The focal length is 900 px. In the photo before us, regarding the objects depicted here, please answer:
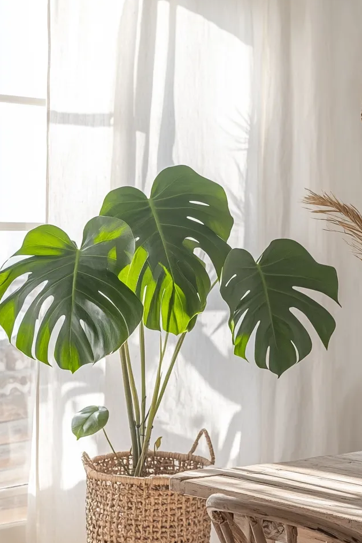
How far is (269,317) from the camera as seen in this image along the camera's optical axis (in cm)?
251

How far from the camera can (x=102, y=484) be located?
2720 millimetres

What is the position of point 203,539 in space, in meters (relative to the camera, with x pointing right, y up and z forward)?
(0.07, -0.84, 2.81)

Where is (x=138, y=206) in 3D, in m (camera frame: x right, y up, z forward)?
(-0.12, 0.19, 2.60)

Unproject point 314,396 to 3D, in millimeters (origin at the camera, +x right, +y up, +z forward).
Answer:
(524, -492, 3517)

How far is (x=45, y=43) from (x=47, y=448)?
1.48 m

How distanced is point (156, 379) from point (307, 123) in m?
1.28

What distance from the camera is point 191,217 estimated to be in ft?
8.84

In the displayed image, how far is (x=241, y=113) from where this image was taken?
11.2 feet

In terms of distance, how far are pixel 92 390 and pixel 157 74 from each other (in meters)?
1.14

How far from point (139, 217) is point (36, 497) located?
1.14m

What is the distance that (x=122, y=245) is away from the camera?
232cm

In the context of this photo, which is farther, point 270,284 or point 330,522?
point 270,284

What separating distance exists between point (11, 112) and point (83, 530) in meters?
1.52

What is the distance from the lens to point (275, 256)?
260 centimetres

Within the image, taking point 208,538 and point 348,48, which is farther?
point 348,48

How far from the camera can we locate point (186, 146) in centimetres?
329

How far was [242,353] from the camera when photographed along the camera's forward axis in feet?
8.28

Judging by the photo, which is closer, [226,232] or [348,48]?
[226,232]

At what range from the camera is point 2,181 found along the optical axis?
325 centimetres

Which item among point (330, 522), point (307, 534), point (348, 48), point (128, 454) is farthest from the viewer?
point (348, 48)

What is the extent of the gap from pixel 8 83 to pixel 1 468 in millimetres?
1403

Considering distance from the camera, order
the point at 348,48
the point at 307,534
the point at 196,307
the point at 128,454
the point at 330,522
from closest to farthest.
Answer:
the point at 330,522, the point at 307,534, the point at 196,307, the point at 128,454, the point at 348,48
